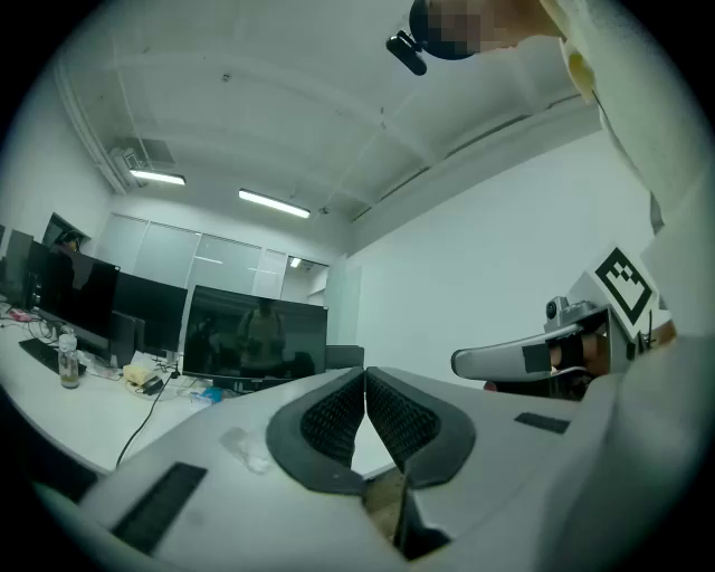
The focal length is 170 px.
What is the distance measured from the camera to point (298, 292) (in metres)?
3.324

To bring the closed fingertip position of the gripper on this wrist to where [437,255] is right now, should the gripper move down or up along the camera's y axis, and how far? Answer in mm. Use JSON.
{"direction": "up", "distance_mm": 374}

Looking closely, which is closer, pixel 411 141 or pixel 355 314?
pixel 411 141

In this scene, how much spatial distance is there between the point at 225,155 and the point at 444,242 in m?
3.556

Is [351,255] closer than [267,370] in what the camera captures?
No

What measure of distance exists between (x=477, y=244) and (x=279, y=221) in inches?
128.51

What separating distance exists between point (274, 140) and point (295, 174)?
0.701 m

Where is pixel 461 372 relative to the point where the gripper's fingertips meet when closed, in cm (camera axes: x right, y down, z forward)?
(7.5, 1.9, 0.7)

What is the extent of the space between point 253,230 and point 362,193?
85.29 inches

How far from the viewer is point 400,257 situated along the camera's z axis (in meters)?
2.211

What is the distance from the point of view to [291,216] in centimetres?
316.5

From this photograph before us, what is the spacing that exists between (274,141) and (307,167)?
2.181 ft

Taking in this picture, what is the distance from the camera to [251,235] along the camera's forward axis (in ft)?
8.867

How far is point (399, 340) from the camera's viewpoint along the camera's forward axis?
6.132 feet

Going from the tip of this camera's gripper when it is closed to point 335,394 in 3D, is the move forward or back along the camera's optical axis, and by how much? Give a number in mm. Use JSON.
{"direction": "back", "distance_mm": 36}

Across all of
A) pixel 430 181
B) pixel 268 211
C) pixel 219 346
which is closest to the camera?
pixel 219 346

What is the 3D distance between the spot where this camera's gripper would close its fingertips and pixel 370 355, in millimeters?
2304

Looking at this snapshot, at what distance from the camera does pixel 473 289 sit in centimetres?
131.5

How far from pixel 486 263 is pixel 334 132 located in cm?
244.7

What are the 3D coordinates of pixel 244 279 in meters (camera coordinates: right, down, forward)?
(-2.005, -0.085, 2.580)

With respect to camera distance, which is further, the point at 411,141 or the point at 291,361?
the point at 411,141

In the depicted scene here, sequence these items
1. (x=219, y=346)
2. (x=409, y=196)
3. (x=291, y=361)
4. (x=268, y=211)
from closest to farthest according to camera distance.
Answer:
1. (x=219, y=346)
2. (x=291, y=361)
3. (x=409, y=196)
4. (x=268, y=211)

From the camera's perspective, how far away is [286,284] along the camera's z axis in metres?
3.161

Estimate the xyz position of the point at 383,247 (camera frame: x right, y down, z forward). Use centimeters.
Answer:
(37.0, -58.7, 258.9)

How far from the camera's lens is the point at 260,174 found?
2.439 meters

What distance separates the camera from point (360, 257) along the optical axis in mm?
3126

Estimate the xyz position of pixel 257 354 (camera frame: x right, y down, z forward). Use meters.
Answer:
(-0.424, 0.289, 0.604)
